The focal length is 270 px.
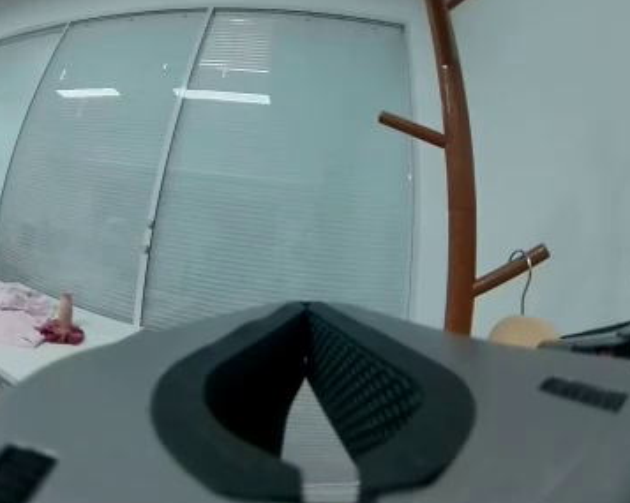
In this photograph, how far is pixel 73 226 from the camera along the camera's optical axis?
3.027 feet

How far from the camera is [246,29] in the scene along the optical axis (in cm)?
94.9

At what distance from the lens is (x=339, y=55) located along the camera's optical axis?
98.8 centimetres

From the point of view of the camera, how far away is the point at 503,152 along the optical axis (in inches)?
32.86

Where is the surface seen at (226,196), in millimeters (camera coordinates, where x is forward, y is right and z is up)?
(975, -340, 200)

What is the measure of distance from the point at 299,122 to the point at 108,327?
1.094 metres

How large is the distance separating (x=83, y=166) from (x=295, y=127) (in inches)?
38.90

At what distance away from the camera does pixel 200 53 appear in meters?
0.937

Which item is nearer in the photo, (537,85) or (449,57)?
(449,57)

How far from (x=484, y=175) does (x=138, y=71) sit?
1.651 metres

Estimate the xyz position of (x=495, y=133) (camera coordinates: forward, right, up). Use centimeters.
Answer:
(86.6, 72.0, 41.9)

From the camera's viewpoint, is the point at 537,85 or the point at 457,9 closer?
the point at 537,85

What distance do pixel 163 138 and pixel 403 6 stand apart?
4.635 feet

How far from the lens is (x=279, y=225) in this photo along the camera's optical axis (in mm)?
993

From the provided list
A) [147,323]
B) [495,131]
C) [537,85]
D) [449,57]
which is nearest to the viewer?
[449,57]

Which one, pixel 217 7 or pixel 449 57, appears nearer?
pixel 449 57

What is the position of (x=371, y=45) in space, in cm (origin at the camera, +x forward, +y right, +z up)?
(100.0, 29.1, 96.1)

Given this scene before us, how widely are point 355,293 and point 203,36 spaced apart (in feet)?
4.471

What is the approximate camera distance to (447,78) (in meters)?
0.259

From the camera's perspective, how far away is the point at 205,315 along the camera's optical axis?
3.231ft

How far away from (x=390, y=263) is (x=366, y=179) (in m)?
0.343

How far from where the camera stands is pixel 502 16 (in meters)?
0.660

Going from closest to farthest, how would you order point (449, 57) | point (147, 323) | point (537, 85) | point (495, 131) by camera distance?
1. point (449, 57)
2. point (537, 85)
3. point (495, 131)
4. point (147, 323)
